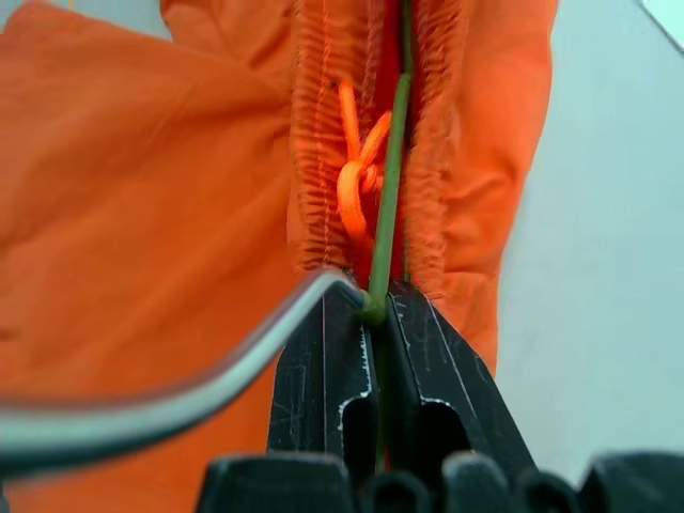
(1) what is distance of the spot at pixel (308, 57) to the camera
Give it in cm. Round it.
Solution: 11 cm
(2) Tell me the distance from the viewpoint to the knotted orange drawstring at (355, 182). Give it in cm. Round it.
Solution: 10 cm
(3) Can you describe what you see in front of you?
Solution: An orange piece of fabric with gathered, elastic-looking edges and a knotted orange cord lies on a pale surface. My black jaws point toward it, with a thin green stem-like piece running up from between them. A blurry, curved grey piece comes in from the left and meets the green one at the jaws.
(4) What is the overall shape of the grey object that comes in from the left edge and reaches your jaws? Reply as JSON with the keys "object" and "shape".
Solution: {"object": "grey object from the left edge", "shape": "long, thin and curved, bending down at its end"}
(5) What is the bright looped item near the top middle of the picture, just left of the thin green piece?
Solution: A knotted orange drawstring
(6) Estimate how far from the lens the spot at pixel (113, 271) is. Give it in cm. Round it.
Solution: 19 cm
